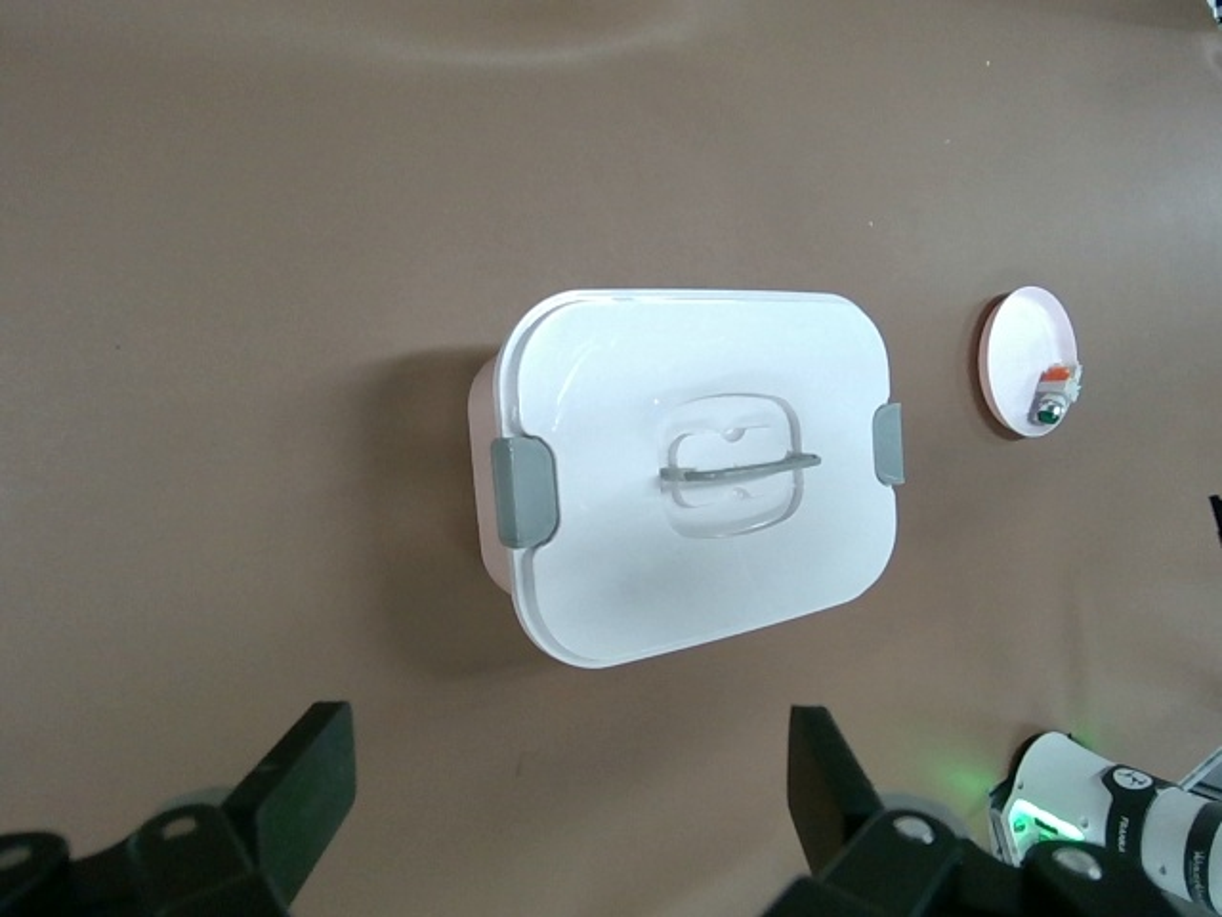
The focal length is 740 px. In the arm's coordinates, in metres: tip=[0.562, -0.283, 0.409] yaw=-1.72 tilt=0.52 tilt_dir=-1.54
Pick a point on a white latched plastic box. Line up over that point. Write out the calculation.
White latched plastic box: pixel (690, 453)
Going straight down, the gripper lands at: (321, 558)
Error right in the image: about 0.211 m
Error up in the image: about 0.070 m
Image right, in the arm's axes = (cos(yaw), sin(yaw)) = (cos(-1.72), sin(-1.72)) = (-0.149, -0.989)
Image up, in the arm's axes = (-sin(yaw), cos(yaw)) = (0.989, -0.149)
Move = error right * image right + error up * image up = 0.211 * (-0.149, -0.989) + 0.070 * (0.989, -0.149) = (0.038, -0.219) m
New position = tip + move = (0.562, -0.283) + (0.038, -0.219) = (0.600, -0.502) m
Distance to move = sqrt(0.038^2 + (-0.219)^2) = 0.222 m
Lined up to begin with (within 0.02 m)? 0.222 >= 0.02, so no
